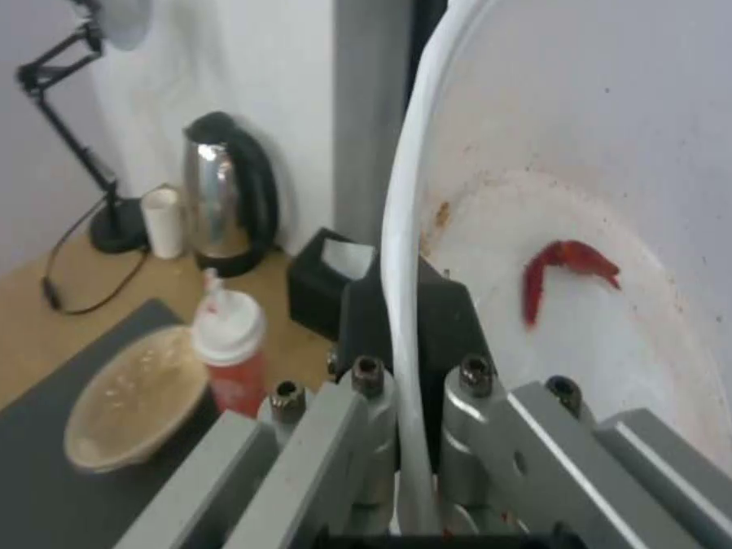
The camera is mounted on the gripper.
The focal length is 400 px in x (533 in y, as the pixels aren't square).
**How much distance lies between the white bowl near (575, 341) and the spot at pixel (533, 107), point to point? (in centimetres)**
9.0 cm

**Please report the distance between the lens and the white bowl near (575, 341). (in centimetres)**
20.0 cm

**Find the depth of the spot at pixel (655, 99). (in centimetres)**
18.2 cm

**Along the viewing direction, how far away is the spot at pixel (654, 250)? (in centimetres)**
20.2 cm

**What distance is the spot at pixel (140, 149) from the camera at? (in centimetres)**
111.7 cm

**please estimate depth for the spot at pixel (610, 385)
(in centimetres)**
19.7 cm

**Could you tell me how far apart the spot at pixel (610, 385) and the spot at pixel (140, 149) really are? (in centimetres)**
123.6 cm

